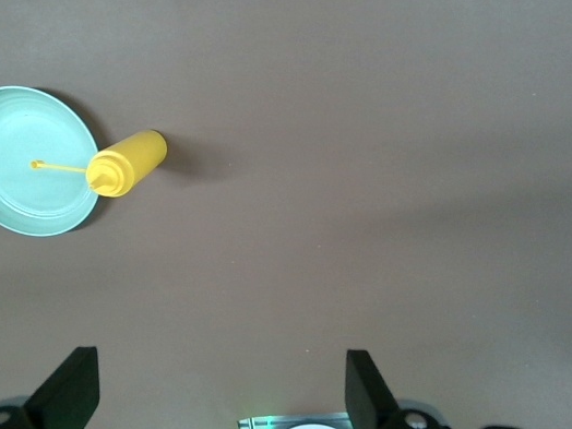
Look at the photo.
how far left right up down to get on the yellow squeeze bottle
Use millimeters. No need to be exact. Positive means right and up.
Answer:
-119, 64
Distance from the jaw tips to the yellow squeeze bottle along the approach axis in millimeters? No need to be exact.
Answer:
245
